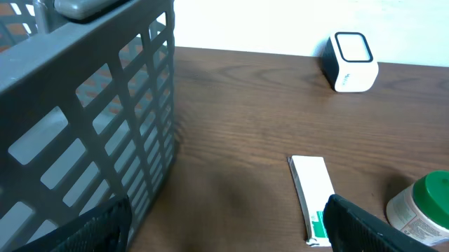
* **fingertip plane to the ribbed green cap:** 0.129m
